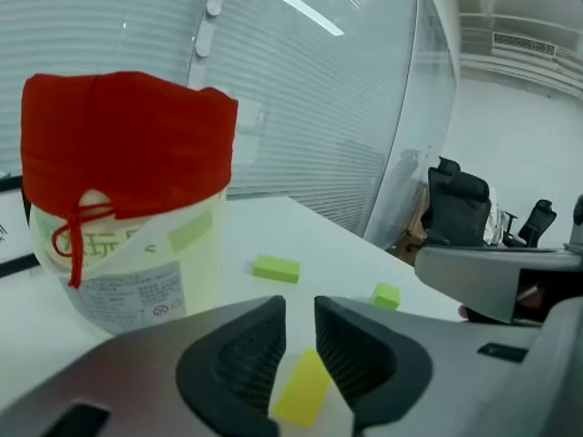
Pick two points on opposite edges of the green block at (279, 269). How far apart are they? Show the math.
True span ≈ 5.7 cm
Opposite edges: (255, 264), (298, 273)
Apparent span = √((298 − 255)² + (273 − 264)²) = 44 px
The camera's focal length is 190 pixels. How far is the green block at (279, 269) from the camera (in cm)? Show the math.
Distance from the camera = focal length × true span / apparent span = 190 × 5.7 / 44 = 24.6 cm
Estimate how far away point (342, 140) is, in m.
0.726
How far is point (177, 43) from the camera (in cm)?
27.0
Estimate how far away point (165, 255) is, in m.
0.104
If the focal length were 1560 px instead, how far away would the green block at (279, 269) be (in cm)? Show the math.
Distance from the camera = focal length × true span / apparent span = 1560 × 5.7 / 44 = 202.1 cm
